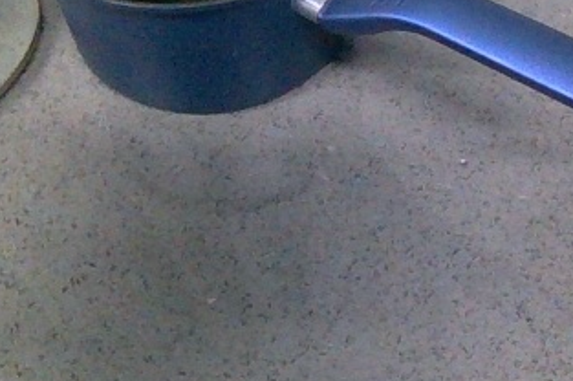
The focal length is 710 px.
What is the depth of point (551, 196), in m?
0.357
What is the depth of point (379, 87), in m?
0.400
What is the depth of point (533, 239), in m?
0.340
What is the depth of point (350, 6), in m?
0.330
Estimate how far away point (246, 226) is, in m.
0.340
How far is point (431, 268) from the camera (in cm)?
33.0
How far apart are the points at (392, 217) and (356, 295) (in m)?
0.044
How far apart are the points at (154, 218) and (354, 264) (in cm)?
10.0
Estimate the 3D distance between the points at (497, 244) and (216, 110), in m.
0.158
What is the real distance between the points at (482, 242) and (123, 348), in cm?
16.6
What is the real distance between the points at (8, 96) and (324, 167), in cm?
17.9
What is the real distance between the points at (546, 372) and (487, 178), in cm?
9.9
